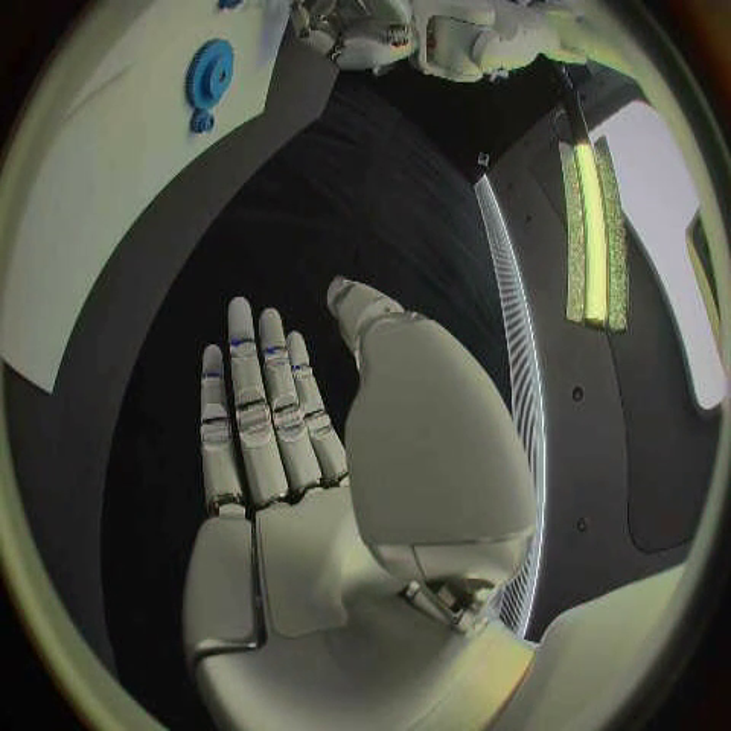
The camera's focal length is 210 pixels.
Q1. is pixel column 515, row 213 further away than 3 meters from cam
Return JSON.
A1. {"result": false}

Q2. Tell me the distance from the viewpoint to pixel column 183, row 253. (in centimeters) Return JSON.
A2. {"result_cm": 21.1}

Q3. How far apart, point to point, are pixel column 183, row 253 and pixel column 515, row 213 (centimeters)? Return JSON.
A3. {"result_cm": 261.2}

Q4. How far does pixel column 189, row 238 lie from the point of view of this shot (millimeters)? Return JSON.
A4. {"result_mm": 212}

